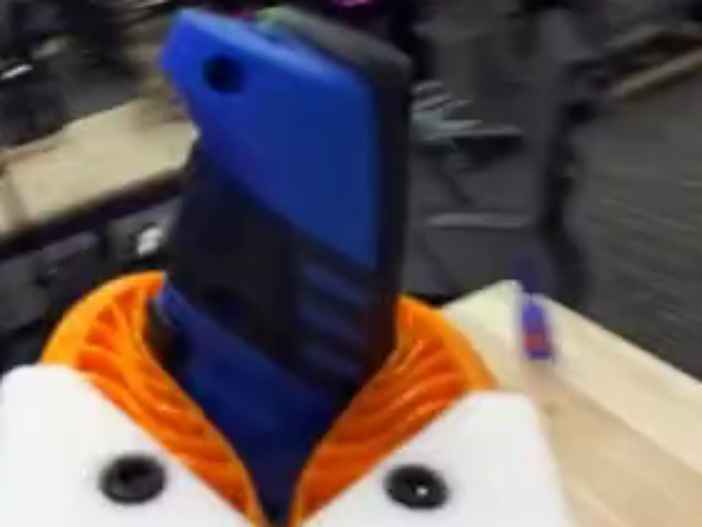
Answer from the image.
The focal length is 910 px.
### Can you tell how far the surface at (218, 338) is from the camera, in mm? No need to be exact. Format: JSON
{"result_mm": 174}

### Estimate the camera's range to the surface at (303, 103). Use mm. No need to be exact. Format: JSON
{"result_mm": 164}

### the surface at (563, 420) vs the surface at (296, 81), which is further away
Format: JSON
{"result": "surface at (563, 420)"}

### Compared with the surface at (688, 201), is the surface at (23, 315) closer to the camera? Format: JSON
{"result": true}

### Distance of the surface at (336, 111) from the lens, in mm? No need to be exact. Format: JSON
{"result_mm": 164}

